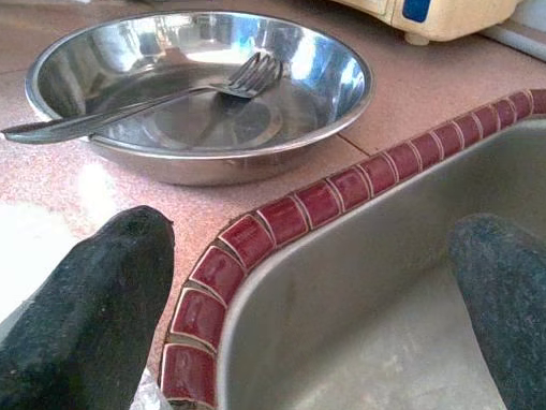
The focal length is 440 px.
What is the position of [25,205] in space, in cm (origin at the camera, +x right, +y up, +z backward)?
(-10.9, 0.0, -19.2)

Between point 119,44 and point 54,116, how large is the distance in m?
0.09

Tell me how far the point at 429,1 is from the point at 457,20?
0.91 inches

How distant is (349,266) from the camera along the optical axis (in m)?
0.22

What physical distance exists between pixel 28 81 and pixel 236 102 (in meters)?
0.11

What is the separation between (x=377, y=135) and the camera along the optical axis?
0.795 ft

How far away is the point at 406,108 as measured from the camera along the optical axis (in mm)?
265

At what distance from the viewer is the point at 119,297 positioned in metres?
0.07

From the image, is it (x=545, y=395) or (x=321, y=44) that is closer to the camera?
(x=545, y=395)

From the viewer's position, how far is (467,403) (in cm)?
28.0

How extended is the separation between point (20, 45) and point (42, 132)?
187mm

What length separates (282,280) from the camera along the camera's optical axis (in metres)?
0.18

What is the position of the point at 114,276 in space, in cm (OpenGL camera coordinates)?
(-2.5, -1.1, -6.9)

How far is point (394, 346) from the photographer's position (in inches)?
11.46

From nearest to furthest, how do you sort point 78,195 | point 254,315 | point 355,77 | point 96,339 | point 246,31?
1. point 96,339
2. point 254,315
3. point 78,195
4. point 355,77
5. point 246,31

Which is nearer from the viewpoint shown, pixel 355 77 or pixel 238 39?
pixel 355 77

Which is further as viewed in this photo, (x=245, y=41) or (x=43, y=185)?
(x=245, y=41)

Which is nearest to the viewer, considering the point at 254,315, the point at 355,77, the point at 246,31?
the point at 254,315

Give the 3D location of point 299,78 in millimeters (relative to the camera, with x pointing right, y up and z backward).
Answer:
(17, 78, -265)

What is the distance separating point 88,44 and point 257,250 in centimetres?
15.8

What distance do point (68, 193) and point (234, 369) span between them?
0.11 metres

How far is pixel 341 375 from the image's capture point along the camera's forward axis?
10.47 inches

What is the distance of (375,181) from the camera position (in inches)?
8.13
